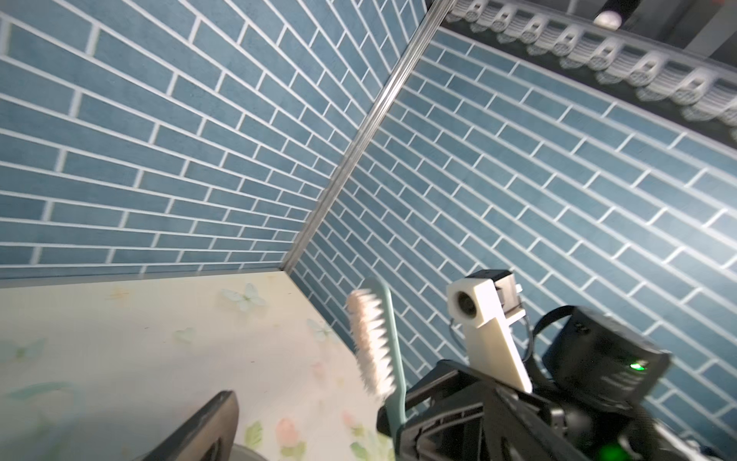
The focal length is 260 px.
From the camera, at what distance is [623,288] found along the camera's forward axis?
1.756 feet

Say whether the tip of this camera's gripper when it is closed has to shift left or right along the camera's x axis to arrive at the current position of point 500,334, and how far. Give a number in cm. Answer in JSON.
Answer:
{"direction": "right", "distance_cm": 9.7}

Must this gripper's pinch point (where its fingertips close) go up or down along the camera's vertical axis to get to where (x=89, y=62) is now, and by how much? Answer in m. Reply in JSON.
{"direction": "up", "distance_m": 0.273}

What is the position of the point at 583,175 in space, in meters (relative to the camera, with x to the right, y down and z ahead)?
(0.489, -0.146, 0.564)

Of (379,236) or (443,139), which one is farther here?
(379,236)

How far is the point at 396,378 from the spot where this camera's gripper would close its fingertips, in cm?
6.4

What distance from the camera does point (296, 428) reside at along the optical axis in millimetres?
484

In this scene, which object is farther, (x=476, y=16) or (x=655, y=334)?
(x=476, y=16)

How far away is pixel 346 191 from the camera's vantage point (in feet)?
2.735

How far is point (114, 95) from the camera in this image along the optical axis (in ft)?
1.194

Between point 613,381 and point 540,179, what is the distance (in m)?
0.529

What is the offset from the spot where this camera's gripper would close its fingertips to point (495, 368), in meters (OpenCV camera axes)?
(0.100, 0.033, 0.095)

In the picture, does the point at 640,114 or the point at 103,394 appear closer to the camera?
the point at 103,394

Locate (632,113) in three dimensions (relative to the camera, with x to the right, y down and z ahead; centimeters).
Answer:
(56.0, -25.7, 53.1)

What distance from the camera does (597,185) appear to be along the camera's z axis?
553mm

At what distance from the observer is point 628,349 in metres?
0.185

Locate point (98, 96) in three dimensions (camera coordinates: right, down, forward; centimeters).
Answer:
(-35.8, -19.4, 35.4)

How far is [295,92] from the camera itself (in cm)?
55.9

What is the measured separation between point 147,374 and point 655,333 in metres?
0.931

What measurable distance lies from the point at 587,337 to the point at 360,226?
2.109 ft

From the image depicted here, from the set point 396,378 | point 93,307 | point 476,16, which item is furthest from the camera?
point 476,16

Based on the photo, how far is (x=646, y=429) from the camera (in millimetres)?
185

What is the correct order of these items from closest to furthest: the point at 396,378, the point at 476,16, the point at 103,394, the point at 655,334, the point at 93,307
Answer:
the point at 396,378
the point at 103,394
the point at 93,307
the point at 655,334
the point at 476,16

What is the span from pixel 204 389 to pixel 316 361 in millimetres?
267

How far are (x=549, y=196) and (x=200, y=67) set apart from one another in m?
0.732

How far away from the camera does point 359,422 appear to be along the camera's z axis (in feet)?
1.918

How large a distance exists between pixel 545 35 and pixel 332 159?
1.885 ft
